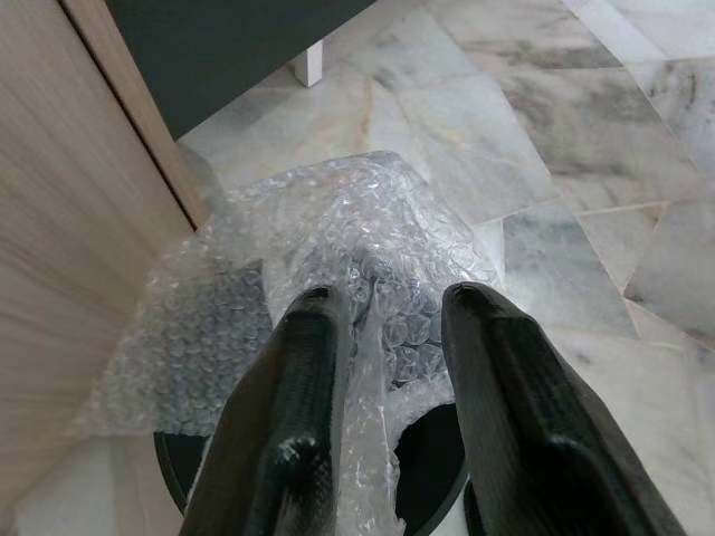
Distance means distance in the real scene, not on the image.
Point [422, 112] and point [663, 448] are 71 centimeters apart.
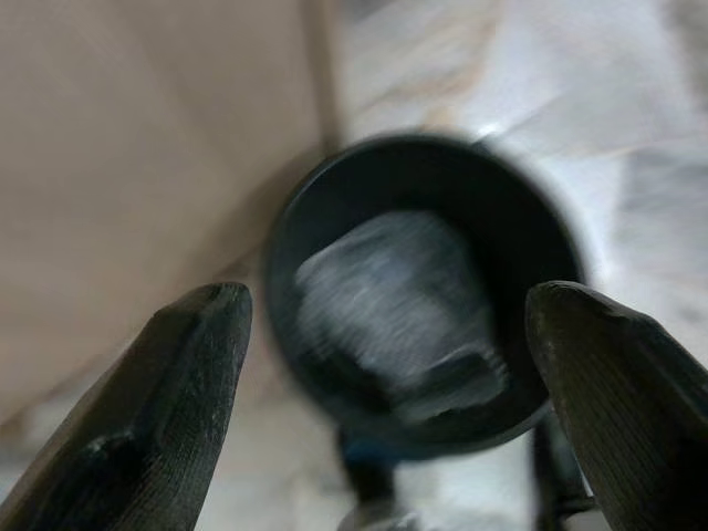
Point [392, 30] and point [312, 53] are 55 centimeters apart.
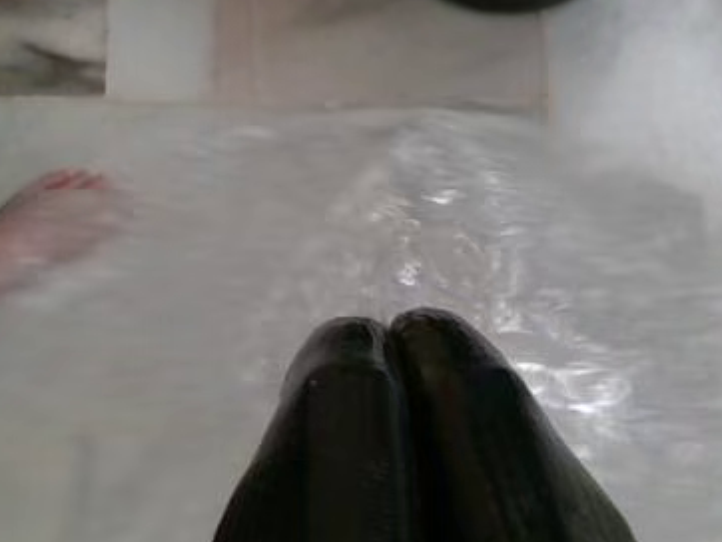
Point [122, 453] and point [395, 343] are 67 centimeters apart.
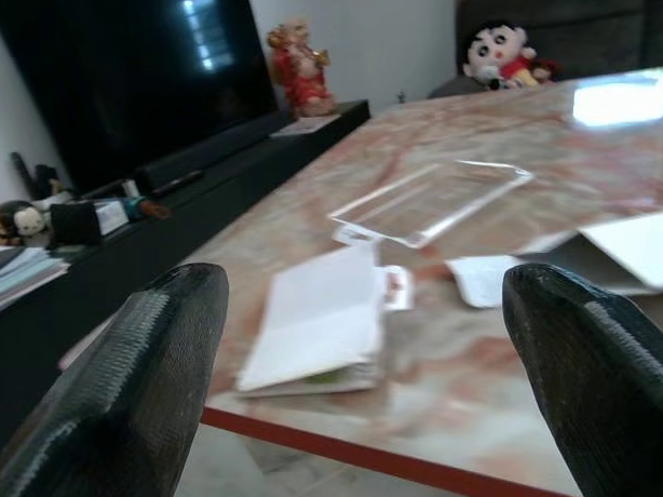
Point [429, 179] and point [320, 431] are 35 centimeters apart.
